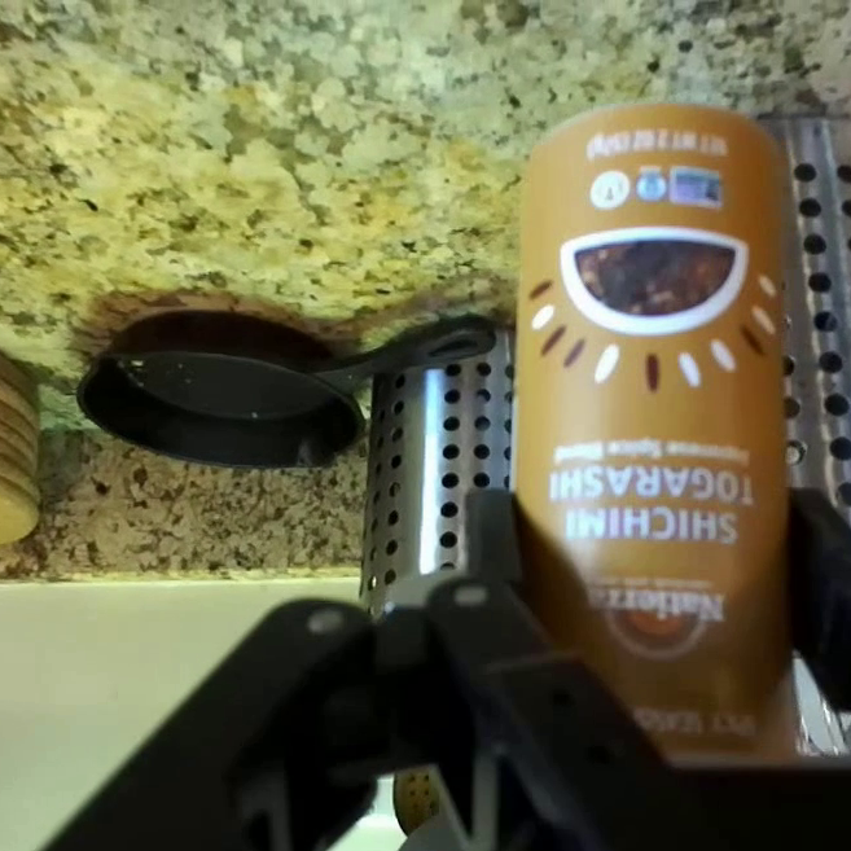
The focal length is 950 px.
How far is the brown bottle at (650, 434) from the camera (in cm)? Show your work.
Actual size ≈ 4.3 cm
Edges: (516, 437), (784, 432)
Size in pixels = √((784 − 516)² + (437 − 432)²) = 268 px
Depth = focal length × actual size ÷ size in pixels = 950 × 4.3 ÷ 268 = 15.2 cm
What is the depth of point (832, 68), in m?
0.33
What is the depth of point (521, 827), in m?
0.09
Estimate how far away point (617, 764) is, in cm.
8.6
